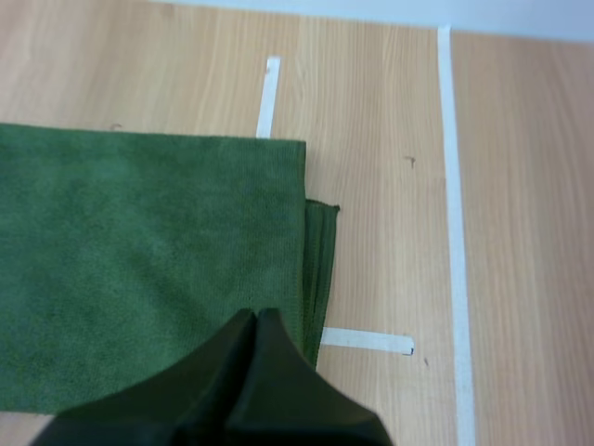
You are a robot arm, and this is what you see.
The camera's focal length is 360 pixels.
Q1. If you stretched a string from the point at [332, 105] straight to the point at [223, 49], how long would it be? (Unit: centimetres) Format: JSON
A1. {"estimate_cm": 11.9}

Q2. From this vantage point, how far off is the point at [346, 91]? (Unit: centimetres) Format: JSON
A2. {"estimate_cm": 32.9}

Q3. What's the range from the camera to the point at [168, 113]? (Unit: centimetres) Format: JSON
A3. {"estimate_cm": 31.5}

